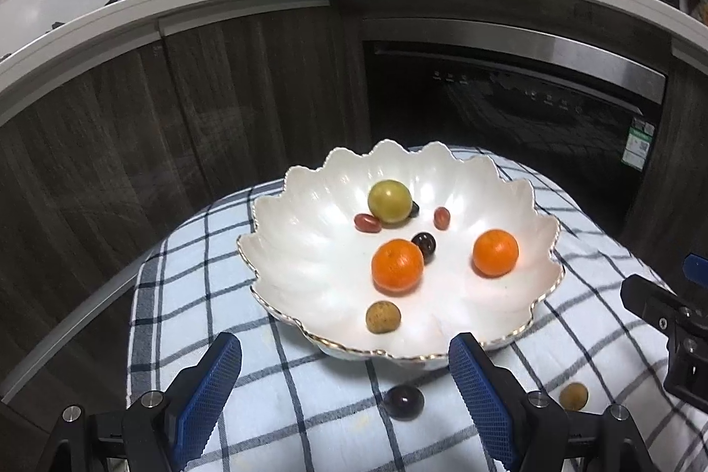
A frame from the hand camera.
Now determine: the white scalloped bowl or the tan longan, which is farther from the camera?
white scalloped bowl

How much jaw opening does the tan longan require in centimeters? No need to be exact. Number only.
3

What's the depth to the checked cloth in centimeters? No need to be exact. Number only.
18

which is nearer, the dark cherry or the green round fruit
dark cherry

